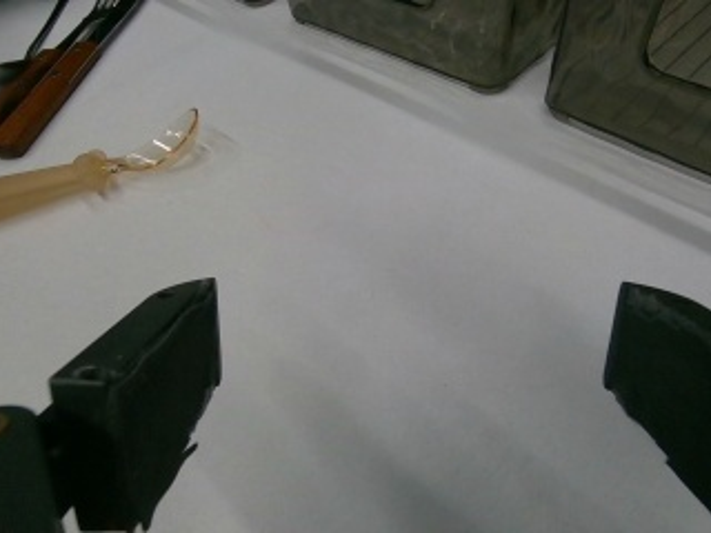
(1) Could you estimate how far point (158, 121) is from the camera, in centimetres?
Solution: Around 25 centimetres.
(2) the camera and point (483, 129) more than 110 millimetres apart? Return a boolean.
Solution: True
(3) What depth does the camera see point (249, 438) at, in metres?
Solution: I'd say 0.14 metres.
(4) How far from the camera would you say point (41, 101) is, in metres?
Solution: Around 0.26 metres.
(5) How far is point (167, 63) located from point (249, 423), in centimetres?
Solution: The distance is about 23 centimetres.
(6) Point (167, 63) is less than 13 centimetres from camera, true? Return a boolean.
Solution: False
